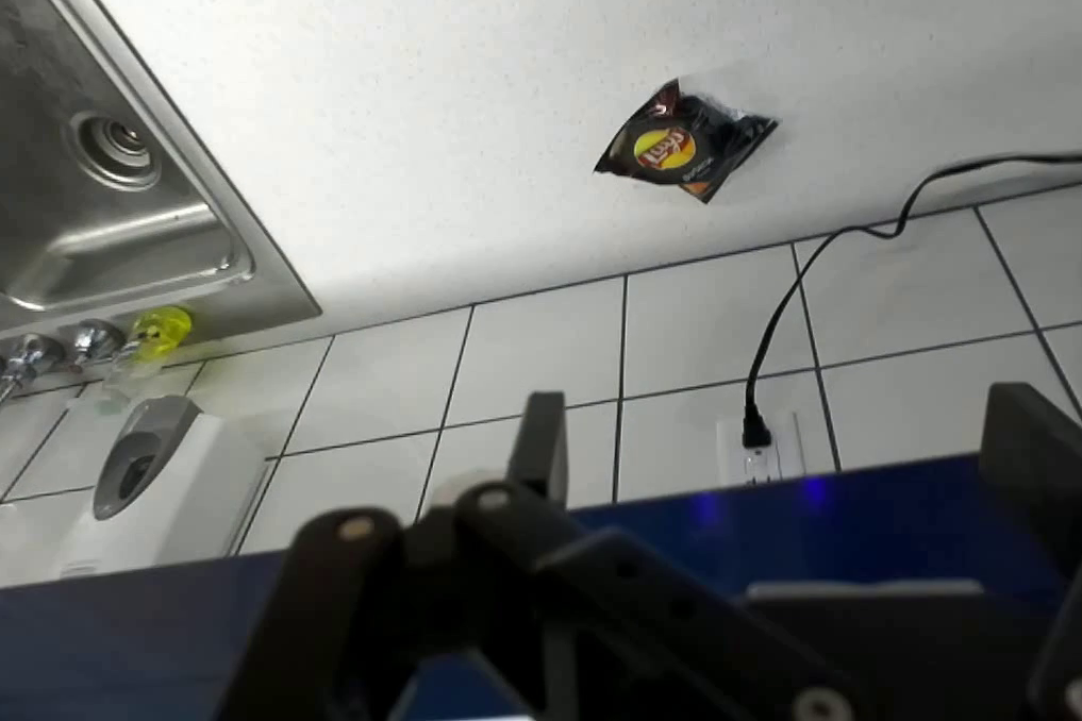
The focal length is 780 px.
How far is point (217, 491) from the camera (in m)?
0.800
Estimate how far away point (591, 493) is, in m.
0.734
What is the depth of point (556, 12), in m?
0.736
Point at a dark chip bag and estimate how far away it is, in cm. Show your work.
Pixel: (685, 139)
Edges: (670, 184), (706, 96)
Span in the image = √((706 - 670)² + (184 - 96)²) = 95 px
Real span ≈ 9.4 cm
Depth = focal length · real span / span in the image = 780 · 9.4 / 95 = 77.2 cm
